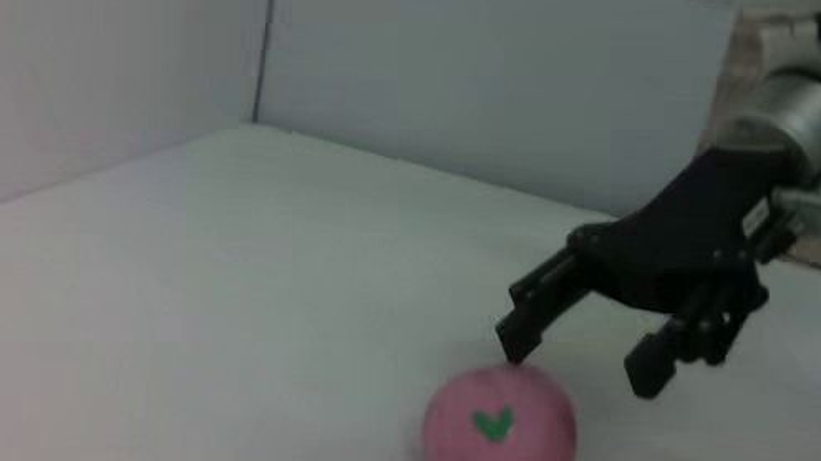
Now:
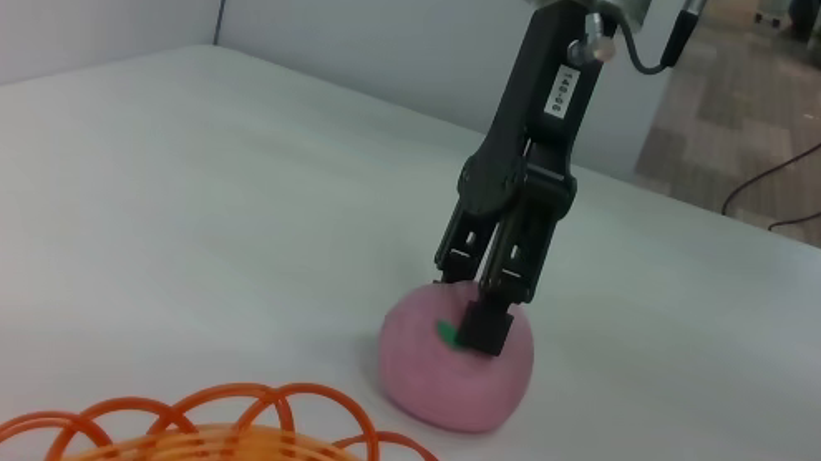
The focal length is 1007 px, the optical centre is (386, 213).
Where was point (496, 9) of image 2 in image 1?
[526, 70]
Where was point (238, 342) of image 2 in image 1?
[290, 432]
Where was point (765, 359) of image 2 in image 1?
[817, 411]
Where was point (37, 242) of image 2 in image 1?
[95, 343]
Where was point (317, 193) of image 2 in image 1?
[361, 269]
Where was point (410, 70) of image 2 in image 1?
[445, 134]
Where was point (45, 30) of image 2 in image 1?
[93, 128]
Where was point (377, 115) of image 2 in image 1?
[416, 181]
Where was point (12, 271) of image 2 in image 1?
[73, 375]
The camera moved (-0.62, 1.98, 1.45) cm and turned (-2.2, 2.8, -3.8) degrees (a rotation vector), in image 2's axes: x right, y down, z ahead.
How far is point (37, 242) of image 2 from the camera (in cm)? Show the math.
Match in image 1: (95, 343)
Lens distortion: small
With the camera's turn undone = (95, 343) rotated by (2.2, -2.8, 3.8) degrees = (35, 284)
Shift in y = 284 - 242 = 42 px
Pixels from centre = 284 - 213 = 71 px
Depth = (focal length * move down - pixels from centre * move ahead) / shift = (1007 * 1.98 - 71 * 1.45) / 42 = (1993.86 - 102.95) / 42 = 1890.91 / 42 = 45.0 cm
